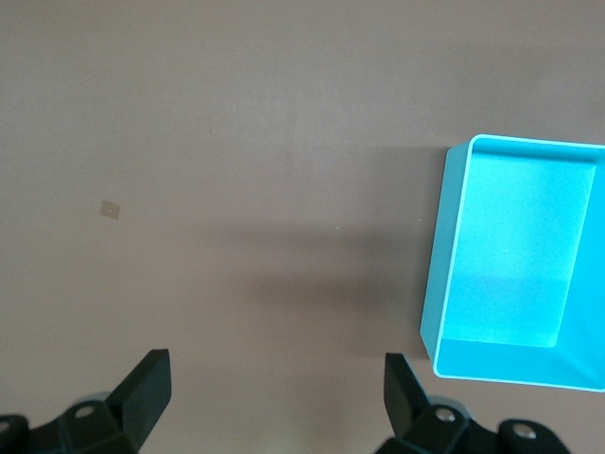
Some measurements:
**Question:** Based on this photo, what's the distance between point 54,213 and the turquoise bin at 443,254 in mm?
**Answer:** It's about 588 millimeters.

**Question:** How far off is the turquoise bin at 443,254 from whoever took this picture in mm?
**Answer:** About 499 millimeters from the camera.

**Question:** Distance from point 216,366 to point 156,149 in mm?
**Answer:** Roughly 359 millimeters.

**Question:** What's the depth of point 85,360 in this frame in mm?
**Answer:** 607 millimeters or so.

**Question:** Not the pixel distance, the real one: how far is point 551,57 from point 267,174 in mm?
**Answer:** roughly 437 millimeters

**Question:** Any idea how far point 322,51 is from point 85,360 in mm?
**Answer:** Around 621 millimeters, point to point.

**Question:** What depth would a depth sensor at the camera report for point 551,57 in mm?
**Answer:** It's 511 millimeters away.

